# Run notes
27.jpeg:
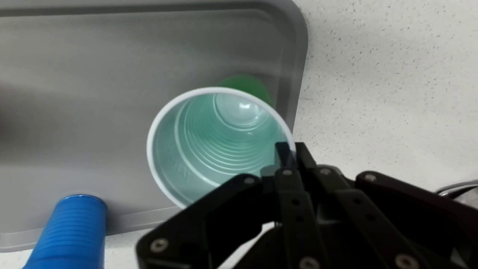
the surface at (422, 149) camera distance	44.5 centimetres
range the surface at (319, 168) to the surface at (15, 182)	34.4 centimetres
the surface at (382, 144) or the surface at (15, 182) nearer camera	the surface at (15, 182)
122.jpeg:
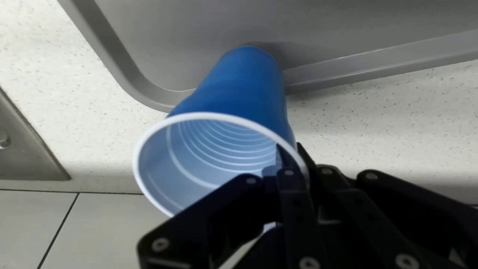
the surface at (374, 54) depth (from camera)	25.0 centimetres
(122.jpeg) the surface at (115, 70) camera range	26.2 centimetres
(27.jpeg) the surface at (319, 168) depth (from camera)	13.3 centimetres
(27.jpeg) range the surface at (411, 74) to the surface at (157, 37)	30.7 centimetres
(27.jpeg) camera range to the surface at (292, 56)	27.7 centimetres
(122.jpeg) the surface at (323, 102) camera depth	29.9 centimetres
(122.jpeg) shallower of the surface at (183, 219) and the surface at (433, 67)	the surface at (183, 219)
